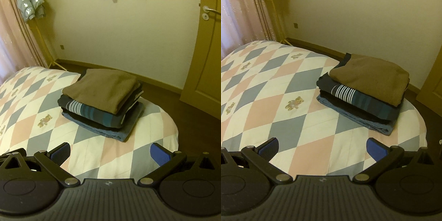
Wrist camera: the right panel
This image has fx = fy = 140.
Query: Tell me the distance between the camera and the bed at pixel [256, 92]. (Unit: inches) Leave out the unit.
Result: 23.7
Query: Find the distance between the olive-brown garment at pixel [370, 76] and the camera. (Unit: inches) Leave out the unit.
Result: 16.8
Query: distance from camera to pixel [319, 95], in inches? Leave out the unit.
Result: 22.7
Query: How far away from the viewer does pixel [394, 114] sit, in inches? Leave out the unit.
Result: 16.0
Query: How much is the distance from pixel [242, 4] to pixel [377, 13], in inches? Leave out the unit.
Result: 64.8
Query: I'd like the distance from the camera to pixel [324, 158]. (Unit: inches) Leave out the unit.
Result: 17.6
